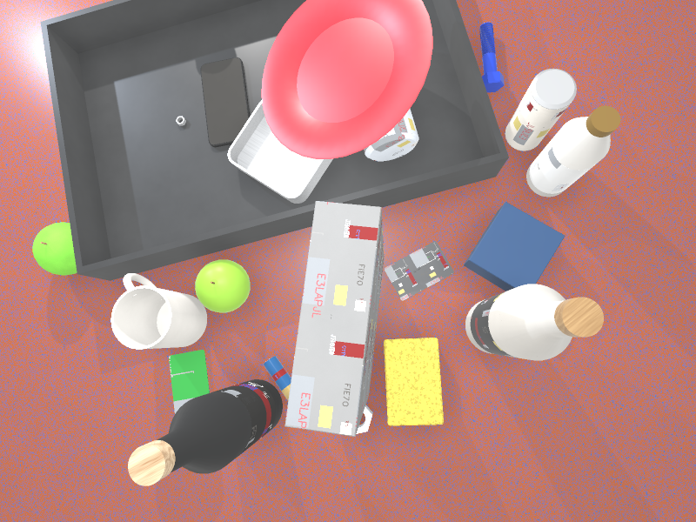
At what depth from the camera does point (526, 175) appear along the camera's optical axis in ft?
2.199

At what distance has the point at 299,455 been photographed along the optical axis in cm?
63.6

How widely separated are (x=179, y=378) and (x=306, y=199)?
32.1cm

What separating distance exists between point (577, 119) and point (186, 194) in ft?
1.797

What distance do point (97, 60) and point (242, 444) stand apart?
669mm

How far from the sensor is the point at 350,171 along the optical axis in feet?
2.273

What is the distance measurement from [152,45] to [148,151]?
7.27 inches

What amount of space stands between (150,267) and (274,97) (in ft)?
1.020

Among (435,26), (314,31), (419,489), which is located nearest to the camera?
(419,489)

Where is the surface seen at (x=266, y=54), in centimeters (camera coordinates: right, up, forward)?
(-13.0, 33.1, 73.7)

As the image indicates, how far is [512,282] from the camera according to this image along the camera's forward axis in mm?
602

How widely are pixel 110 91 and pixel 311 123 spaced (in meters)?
0.363

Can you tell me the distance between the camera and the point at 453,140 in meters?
0.687

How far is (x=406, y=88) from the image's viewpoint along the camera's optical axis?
22.72 inches

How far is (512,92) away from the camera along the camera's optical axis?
2.277ft

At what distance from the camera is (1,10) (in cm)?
79.8

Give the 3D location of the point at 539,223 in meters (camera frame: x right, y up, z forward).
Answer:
(0.255, 0.050, 0.612)

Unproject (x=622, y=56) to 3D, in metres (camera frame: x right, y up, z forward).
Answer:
(0.411, 0.307, 0.689)

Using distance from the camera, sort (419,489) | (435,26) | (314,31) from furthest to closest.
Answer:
1. (435,26)
2. (314,31)
3. (419,489)

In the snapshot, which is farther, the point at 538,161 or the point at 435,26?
the point at 435,26

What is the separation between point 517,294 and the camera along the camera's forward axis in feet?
1.483
